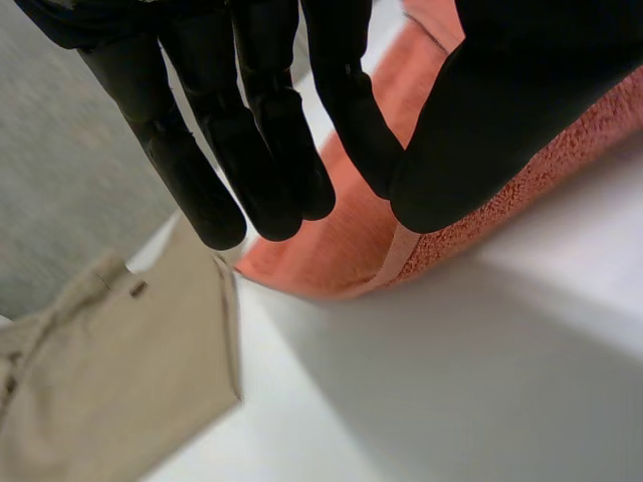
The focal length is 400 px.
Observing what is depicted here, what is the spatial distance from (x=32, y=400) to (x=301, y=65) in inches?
20.83

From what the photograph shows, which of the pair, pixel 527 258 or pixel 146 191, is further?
pixel 146 191

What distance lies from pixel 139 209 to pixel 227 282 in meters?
0.36

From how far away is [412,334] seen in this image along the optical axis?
0.526 ft

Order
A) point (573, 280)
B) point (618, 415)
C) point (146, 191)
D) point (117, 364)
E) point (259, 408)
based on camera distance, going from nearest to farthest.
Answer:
point (618, 415), point (573, 280), point (259, 408), point (117, 364), point (146, 191)

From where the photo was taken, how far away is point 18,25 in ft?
1.48

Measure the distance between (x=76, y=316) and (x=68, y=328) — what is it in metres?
0.02

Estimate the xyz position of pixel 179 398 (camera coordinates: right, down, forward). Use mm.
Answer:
(-76, 82, 210)

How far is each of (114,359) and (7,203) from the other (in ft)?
1.20

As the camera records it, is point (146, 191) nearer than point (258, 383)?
No

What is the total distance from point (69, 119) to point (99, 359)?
362 mm

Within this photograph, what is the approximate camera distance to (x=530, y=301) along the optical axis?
142 mm

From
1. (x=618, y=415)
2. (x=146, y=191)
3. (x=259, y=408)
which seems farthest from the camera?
(x=146, y=191)

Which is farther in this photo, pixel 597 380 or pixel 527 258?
pixel 527 258

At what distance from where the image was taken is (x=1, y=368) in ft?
1.04

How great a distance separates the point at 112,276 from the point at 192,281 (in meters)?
0.18

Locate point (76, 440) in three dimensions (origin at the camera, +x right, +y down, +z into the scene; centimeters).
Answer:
(-14.3, 11.4, 22.7)

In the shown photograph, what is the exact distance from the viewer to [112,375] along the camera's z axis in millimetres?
256

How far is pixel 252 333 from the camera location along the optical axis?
221 millimetres

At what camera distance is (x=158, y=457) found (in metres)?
0.19

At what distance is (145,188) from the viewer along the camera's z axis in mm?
555

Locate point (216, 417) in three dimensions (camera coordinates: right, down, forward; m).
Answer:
(-0.052, 0.084, 0.191)

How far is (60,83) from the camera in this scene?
0.48m
